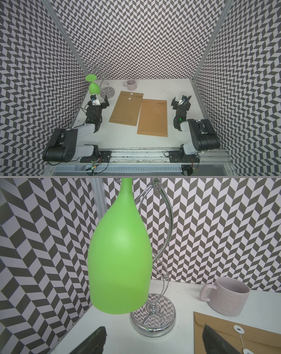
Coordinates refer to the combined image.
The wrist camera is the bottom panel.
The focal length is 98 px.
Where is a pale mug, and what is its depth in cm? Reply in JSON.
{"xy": [227, 298], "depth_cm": 30.3}
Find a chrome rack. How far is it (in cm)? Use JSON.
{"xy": [153, 324], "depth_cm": 27.9}
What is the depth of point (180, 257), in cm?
46.5
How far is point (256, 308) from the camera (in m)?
0.350
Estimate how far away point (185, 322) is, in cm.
30.3
